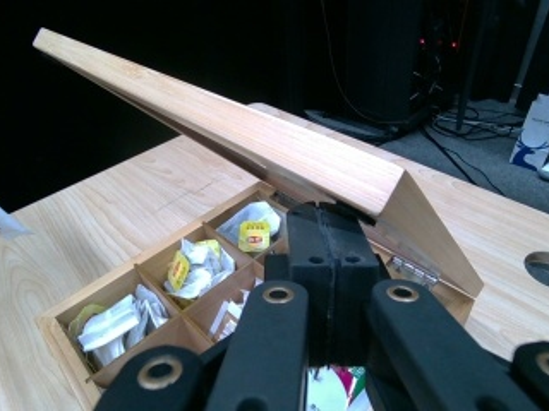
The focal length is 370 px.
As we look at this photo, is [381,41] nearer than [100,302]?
No

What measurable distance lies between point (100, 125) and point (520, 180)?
1557mm

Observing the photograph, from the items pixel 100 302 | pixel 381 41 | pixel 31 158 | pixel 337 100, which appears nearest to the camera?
pixel 100 302

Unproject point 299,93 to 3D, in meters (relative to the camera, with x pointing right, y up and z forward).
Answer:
(0.104, 0.464, 1.537)

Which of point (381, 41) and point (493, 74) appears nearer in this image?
point (381, 41)

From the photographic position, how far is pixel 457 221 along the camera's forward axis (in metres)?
0.426

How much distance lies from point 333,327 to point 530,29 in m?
2.243

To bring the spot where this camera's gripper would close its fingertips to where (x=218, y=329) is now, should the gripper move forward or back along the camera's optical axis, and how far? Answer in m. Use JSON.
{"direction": "forward", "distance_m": 0.173}

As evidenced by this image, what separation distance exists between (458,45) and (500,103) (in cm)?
43.0

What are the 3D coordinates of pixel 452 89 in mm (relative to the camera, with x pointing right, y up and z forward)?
(941, 613, 1936)

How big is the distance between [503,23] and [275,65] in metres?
1.240

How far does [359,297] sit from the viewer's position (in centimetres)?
7.6

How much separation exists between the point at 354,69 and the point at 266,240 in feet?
4.840

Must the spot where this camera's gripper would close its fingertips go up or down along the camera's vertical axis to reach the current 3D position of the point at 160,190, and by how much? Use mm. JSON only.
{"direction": "up", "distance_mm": 26}

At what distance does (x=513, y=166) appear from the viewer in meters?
1.570

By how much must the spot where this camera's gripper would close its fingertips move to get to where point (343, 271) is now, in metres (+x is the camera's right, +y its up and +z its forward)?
(0.002, -0.007, -0.037)

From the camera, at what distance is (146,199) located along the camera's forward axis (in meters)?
0.506

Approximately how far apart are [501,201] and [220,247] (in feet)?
1.137

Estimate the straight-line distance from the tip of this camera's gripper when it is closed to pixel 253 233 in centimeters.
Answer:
23.8

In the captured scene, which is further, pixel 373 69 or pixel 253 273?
pixel 373 69

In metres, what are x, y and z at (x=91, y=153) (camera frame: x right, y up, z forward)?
(-0.483, 0.139, 1.001)

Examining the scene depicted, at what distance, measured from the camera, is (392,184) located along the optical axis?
7.4 centimetres

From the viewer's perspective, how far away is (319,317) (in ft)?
0.256

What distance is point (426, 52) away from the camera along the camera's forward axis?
66.87 inches

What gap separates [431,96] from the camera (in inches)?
71.80

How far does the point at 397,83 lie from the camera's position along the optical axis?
1.581m

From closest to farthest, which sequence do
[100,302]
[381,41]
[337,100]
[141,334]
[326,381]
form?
[326,381], [141,334], [100,302], [381,41], [337,100]
